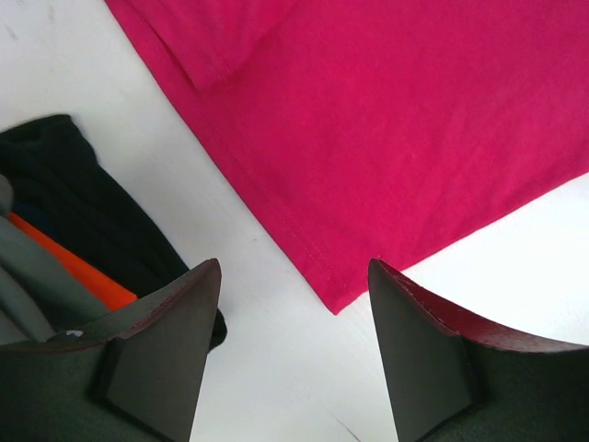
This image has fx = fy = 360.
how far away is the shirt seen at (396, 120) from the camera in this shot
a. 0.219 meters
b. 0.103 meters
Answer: a
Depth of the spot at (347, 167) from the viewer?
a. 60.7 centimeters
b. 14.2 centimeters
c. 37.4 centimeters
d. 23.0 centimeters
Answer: d
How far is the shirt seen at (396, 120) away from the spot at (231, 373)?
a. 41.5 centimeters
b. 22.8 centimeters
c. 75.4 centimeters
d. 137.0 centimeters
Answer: b
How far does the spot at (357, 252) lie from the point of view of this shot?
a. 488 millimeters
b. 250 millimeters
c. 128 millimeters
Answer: b
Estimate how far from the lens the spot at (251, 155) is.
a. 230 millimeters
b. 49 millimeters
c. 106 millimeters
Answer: a
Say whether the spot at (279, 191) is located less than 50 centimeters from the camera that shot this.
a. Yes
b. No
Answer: a
